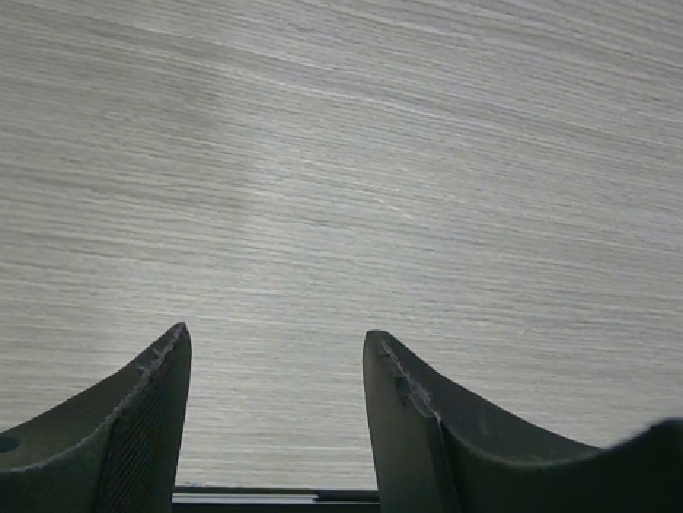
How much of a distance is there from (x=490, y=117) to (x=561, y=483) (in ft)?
0.891

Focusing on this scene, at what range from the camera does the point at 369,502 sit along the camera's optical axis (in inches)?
14.01

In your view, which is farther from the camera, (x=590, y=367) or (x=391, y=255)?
(x=590, y=367)

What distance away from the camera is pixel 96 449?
0.236ft

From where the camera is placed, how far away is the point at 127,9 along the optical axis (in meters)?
0.231

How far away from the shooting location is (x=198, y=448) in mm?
306

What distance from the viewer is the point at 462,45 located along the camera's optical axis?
0.923ft

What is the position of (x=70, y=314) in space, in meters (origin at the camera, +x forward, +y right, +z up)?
(0.262, -0.129, -0.027)

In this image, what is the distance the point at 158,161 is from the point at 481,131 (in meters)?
0.161

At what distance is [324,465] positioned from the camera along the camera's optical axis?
1.100ft

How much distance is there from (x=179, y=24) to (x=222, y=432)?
0.678 feet

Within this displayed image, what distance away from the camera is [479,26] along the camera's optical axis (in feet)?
0.922

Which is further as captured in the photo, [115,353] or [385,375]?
[115,353]

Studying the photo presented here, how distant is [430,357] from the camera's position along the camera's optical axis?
1.094 ft

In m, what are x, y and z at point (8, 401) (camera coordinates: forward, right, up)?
(0.265, -0.164, -0.071)

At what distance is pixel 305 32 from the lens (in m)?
0.257

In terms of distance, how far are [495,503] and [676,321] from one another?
1.247ft

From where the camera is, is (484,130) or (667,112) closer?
(484,130)

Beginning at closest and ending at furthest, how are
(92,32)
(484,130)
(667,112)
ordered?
(92,32) < (484,130) < (667,112)

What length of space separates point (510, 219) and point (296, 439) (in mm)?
171

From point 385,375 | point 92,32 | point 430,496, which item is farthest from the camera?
point 92,32

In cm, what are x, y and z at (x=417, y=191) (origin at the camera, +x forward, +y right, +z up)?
(29.8, 3.8, 3.3)

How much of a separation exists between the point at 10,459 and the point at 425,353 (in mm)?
283
